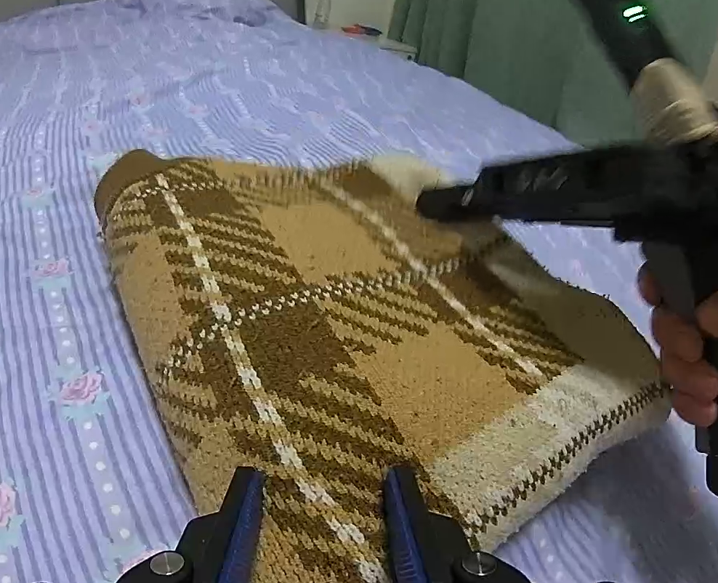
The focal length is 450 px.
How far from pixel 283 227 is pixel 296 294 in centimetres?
4.2

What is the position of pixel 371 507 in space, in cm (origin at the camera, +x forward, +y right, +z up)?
(10.4, 0.4, -5.4)

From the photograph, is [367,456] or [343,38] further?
[343,38]

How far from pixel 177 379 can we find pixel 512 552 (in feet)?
0.47

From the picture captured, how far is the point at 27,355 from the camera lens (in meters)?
0.16

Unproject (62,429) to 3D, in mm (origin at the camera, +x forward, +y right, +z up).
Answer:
(141, -116, -50)

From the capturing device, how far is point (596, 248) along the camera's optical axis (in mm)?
366

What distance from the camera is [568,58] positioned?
129.3 cm

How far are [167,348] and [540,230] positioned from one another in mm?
314

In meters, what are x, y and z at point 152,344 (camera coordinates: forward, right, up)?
(0.144, -0.072, -0.017)

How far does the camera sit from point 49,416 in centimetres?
14.3

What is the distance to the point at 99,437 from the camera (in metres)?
0.14

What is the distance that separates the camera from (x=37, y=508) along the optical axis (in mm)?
116

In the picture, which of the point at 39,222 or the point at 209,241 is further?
the point at 39,222

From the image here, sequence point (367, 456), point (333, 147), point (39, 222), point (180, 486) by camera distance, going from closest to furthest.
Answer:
1. point (367, 456)
2. point (180, 486)
3. point (39, 222)
4. point (333, 147)

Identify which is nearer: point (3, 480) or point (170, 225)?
point (3, 480)

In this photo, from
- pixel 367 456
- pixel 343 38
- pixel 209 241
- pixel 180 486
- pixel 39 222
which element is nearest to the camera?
pixel 367 456

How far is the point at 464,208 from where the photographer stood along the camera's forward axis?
191 millimetres

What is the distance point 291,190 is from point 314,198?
1.2 centimetres

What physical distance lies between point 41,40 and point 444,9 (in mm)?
1538

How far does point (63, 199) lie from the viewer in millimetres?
246

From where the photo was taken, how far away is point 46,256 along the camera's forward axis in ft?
0.68

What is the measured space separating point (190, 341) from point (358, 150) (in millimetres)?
291
